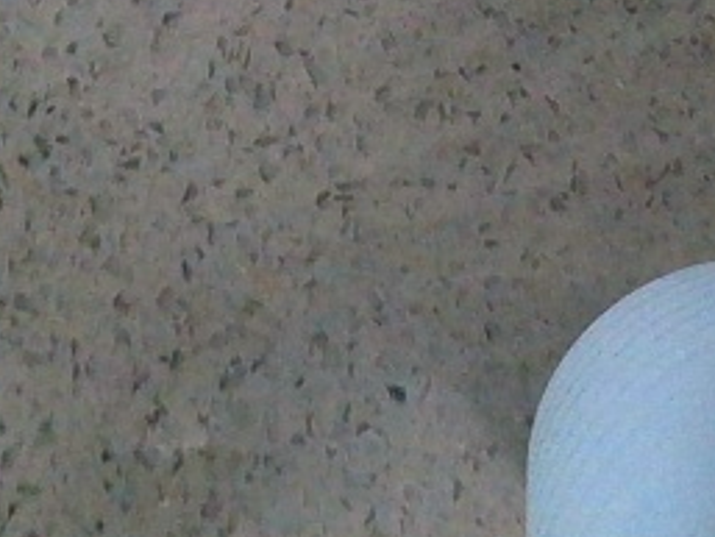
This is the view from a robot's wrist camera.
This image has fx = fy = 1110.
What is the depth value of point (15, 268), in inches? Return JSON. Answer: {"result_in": 5.5}
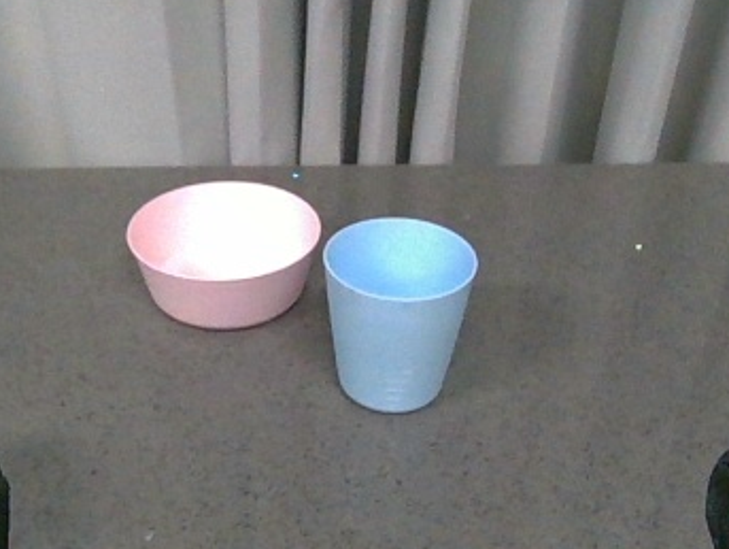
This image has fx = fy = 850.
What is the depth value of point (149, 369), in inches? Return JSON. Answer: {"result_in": 18.7}
